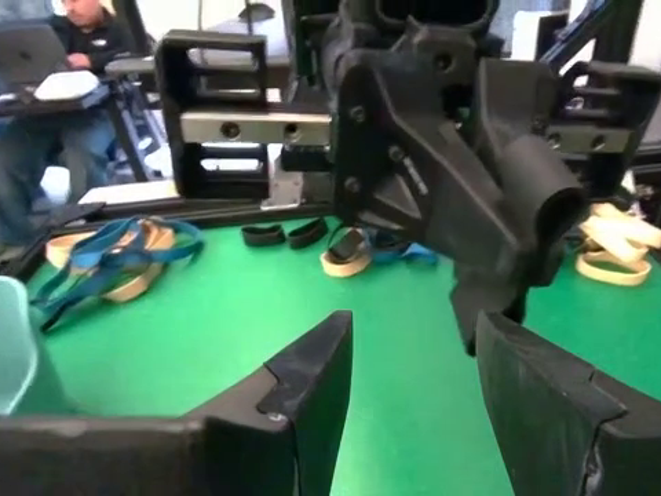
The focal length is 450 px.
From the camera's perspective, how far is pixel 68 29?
223.1cm

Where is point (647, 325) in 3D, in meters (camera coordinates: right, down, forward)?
(0.286, 0.070, 0.371)

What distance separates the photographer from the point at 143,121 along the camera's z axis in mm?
2252

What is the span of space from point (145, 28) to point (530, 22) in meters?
1.080

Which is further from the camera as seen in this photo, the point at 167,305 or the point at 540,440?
the point at 167,305

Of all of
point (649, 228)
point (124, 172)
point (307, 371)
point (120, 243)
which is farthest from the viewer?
point (124, 172)

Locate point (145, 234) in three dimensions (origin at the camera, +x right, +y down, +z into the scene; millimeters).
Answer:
(-226, -16, 574)

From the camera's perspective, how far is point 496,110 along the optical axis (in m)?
0.131

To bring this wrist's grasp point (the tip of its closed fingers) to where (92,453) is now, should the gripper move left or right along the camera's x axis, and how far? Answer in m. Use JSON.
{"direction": "left", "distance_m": 0.040}

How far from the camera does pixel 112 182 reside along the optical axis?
229.0 centimetres

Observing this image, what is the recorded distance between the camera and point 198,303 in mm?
488

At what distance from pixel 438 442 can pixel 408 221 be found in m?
0.236

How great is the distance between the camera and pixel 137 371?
42.0 centimetres

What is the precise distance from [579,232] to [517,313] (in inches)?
16.06

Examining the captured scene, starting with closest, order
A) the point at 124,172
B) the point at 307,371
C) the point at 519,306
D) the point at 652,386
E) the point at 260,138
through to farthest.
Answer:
the point at 307,371 → the point at 519,306 → the point at 260,138 → the point at 652,386 → the point at 124,172

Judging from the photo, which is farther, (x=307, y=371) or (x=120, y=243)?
(x=120, y=243)

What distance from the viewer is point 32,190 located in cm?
237.6

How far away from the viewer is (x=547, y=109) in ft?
0.456

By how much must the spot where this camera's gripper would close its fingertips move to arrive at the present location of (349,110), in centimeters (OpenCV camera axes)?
(-1.6, -6.2, 2.9)

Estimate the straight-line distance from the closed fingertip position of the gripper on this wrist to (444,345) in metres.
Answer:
0.302

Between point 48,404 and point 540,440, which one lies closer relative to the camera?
point 540,440

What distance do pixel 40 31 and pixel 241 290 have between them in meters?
2.025

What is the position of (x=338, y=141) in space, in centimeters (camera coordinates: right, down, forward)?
(0.3, -3.4, 14.2)

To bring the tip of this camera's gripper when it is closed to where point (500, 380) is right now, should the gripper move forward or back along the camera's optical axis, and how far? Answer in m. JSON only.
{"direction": "back", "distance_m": 0.019}

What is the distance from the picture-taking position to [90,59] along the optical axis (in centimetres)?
204.2

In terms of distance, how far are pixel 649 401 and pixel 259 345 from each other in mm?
390

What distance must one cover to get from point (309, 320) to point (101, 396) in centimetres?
18.9
